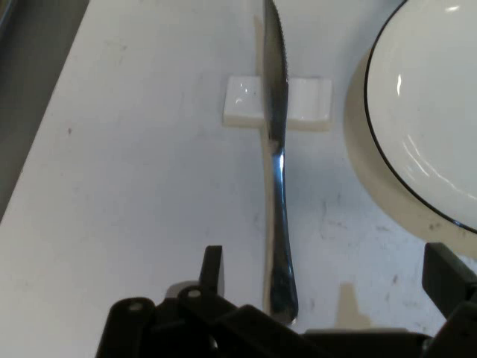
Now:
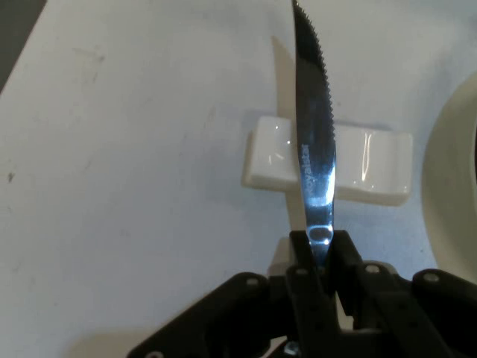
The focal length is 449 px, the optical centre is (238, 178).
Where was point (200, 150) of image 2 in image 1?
[193, 104]
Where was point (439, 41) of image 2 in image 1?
[358, 14]
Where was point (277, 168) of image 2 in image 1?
[241, 110]
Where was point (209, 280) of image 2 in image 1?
[201, 187]
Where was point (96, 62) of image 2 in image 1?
[121, 50]
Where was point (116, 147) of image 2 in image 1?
[137, 106]
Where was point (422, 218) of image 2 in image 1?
[343, 137]
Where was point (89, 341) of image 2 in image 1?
[126, 229]
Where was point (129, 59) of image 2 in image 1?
[143, 46]
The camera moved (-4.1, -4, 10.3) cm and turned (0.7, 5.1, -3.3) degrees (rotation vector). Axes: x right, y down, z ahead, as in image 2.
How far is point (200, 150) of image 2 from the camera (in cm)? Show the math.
In image 1: (193, 104)
Lens distortion: small
Without the rotation = (193, 104) rotated by (-0.7, -5.1, 3.3) degrees = (157, 105)
Parallax in y = 105 - 150 = -45 px
Pixels from centre = 105 - 178 = -73 px
Depth = (focal length * move down - pixels from centre * move ahead) / parallax = (449 * (-4) - (-73) * 10.3) / (-45) = (-1796 - (-751.9)) / (-45) = -1044.1 / (-45) = 23.2 cm
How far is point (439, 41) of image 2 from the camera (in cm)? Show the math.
In image 1: (358, 14)
Lens distortion: small
Without the rotation = (358, 14) rotated by (-0.7, -5.1, 3.3) degrees = (324, 29)
Parallax in x = 324 - 439 = -115 px
Pixels from centre = 324 - 238 = 86 px
Depth = (focal length * move right - pixels from centre * move ahead) / parallax = (449 * (-4.1) - 86 * 10.3) / (-115) = (-1840.9 - 885.8) / (-115) = -2726.7 / (-115) = 23.7 cm
